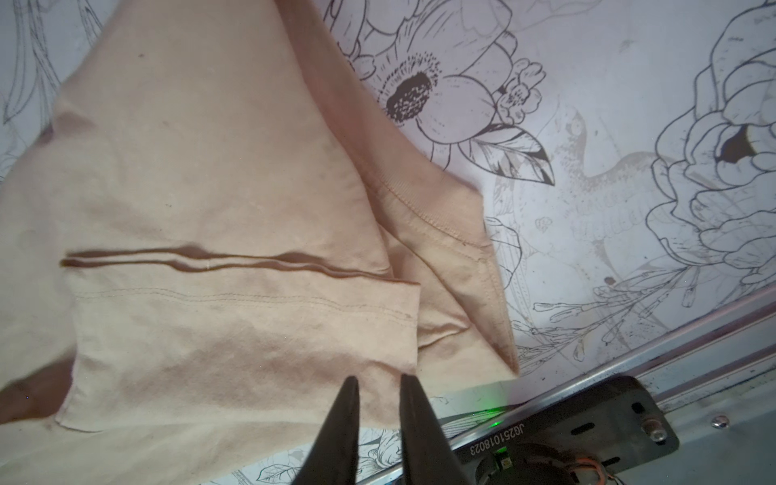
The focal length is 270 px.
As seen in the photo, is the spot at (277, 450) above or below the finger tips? Below.
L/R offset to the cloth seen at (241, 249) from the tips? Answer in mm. Left by 77 millimeters.
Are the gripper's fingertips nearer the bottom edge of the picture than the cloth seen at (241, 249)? Yes.
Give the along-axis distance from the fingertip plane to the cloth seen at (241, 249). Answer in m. 0.065 meters.
